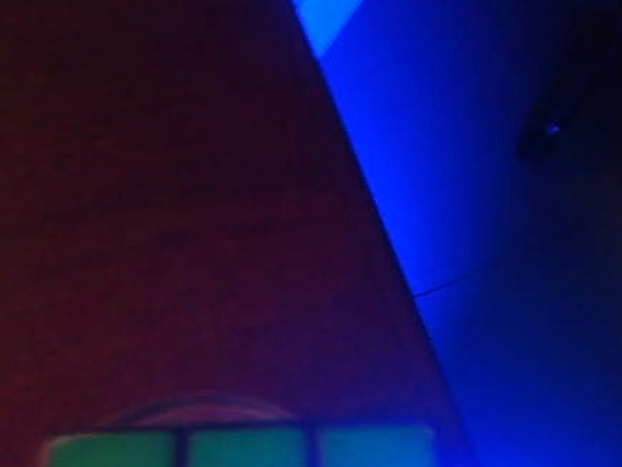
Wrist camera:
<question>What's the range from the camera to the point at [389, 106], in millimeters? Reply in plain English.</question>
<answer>Seen from the camera, the point at [389, 106] lies at a depth of 1249 mm.</answer>
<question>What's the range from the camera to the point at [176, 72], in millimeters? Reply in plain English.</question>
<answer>Seen from the camera, the point at [176, 72] lies at a depth of 255 mm.</answer>
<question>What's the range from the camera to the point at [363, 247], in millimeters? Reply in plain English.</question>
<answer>Seen from the camera, the point at [363, 247] lies at a depth of 266 mm.</answer>
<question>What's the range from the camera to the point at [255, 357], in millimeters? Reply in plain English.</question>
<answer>Seen from the camera, the point at [255, 357] lies at a depth of 239 mm.</answer>
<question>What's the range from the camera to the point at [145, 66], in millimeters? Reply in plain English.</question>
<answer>Seen from the camera, the point at [145, 66] lies at a depth of 251 mm.</answer>
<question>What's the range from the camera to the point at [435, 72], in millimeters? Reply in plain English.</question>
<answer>Seen from the camera, the point at [435, 72] lies at a depth of 1310 mm.</answer>
